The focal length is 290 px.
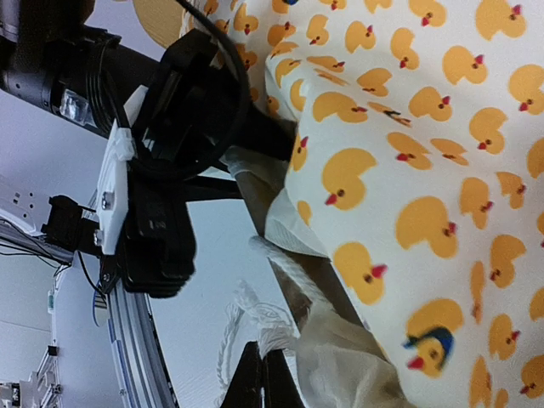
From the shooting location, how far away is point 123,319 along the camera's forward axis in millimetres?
386

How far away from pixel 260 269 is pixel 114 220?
19.4 cm

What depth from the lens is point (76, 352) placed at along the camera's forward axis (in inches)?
19.59

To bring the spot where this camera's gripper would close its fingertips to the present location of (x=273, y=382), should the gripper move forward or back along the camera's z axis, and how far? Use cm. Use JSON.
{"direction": "back", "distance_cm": 2.6}

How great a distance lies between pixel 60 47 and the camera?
12.1cm

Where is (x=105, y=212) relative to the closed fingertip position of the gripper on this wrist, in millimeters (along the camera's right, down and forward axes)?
(-59, -49, 4)

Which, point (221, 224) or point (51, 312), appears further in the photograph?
point (51, 312)

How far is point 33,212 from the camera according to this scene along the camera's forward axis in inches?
14.00

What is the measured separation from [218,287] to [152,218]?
216 mm

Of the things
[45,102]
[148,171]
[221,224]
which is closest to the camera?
[148,171]

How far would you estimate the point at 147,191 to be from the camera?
0.336ft

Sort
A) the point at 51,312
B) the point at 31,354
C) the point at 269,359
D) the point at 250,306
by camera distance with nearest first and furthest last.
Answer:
the point at 269,359 < the point at 250,306 < the point at 51,312 < the point at 31,354

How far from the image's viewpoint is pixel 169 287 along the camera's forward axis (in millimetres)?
102

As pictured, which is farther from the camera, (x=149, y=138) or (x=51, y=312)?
(x=51, y=312)

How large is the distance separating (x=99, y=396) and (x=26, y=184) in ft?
1.574

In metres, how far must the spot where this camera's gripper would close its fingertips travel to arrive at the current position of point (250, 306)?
0.166

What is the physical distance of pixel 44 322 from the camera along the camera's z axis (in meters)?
1.285

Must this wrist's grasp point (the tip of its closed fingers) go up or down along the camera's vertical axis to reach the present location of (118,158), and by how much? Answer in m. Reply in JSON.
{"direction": "up", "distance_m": 0.070}

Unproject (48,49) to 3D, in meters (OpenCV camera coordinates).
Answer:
(-0.122, -0.087, 0.117)

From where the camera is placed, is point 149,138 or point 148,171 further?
point 149,138

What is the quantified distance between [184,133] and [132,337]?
1.142ft

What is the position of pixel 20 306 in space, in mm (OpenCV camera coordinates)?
(-1394, 579, 1185)

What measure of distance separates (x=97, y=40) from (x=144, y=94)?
50 millimetres

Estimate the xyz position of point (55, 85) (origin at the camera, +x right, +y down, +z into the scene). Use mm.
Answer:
(-118, -67, 126)

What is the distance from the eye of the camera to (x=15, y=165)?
47.0 cm

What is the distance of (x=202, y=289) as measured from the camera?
31.1cm

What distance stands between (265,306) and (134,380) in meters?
0.248
